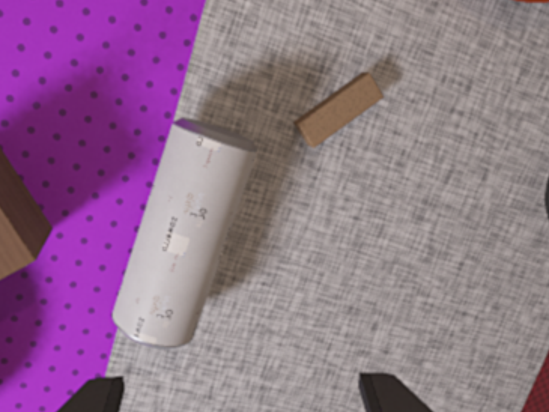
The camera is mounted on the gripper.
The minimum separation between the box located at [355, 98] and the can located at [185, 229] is 3.3 cm.
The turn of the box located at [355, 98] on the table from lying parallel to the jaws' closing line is 34°.
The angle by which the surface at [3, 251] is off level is 0°.
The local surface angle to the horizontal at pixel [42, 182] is 0°.
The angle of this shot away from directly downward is 20°.
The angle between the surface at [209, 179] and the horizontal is 1°.
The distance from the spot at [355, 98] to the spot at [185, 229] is 13.8 cm.
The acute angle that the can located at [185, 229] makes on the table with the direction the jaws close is 70°.
